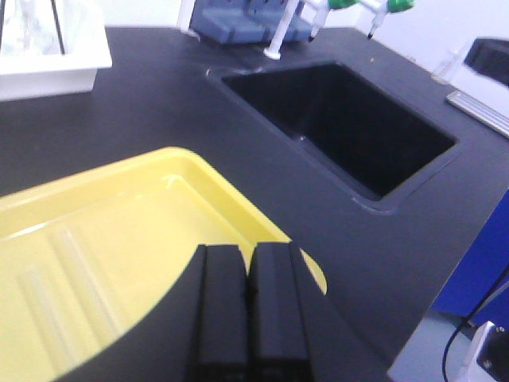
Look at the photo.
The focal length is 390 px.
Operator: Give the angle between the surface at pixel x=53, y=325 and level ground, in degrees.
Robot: 1
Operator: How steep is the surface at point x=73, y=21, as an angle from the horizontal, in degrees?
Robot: 83
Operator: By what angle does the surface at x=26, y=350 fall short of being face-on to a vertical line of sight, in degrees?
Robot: 2
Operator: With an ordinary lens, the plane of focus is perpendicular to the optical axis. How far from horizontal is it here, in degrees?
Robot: 52
